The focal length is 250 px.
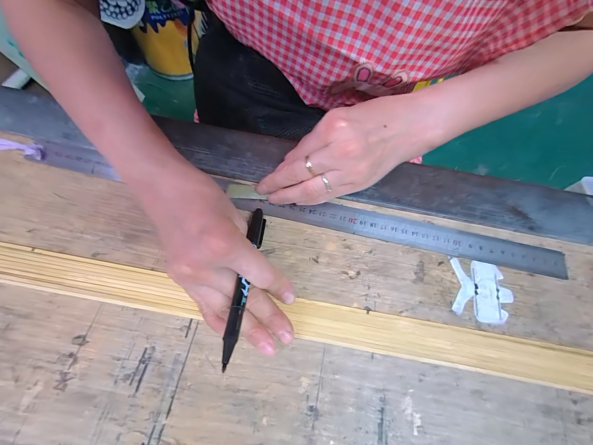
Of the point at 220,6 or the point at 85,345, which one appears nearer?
the point at 85,345

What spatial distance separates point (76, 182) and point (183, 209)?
149 mm

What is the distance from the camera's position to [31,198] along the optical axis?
0.23 m

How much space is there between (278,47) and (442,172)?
0.673ft

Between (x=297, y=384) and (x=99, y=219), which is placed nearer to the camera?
(x=297, y=384)

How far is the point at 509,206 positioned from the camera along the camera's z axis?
9.86 inches

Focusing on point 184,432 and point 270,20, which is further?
point 270,20

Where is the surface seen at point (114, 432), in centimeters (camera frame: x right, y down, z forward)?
(-12.3, 14.2, 16.9)

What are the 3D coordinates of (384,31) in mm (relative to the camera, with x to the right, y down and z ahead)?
(69, -149, 194)

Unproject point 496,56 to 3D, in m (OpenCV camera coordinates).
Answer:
(0.188, -0.157, 0.235)

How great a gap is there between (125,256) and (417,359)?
255 mm

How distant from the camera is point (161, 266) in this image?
0.22 metres

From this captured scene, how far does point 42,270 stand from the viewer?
207mm

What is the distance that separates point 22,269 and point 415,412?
1.083ft

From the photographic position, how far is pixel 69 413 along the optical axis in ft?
0.56

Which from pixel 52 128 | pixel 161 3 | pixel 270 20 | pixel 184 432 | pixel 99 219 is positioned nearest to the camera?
pixel 184 432

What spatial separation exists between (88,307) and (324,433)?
0.20 metres

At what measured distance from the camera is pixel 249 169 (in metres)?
0.26

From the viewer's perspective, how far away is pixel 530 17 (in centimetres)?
19.3

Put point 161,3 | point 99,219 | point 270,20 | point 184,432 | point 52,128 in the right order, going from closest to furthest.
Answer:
1. point 184,432
2. point 270,20
3. point 99,219
4. point 52,128
5. point 161,3

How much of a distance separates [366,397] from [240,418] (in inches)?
3.63

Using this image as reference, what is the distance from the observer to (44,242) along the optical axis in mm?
216

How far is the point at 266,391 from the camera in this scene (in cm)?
18.3
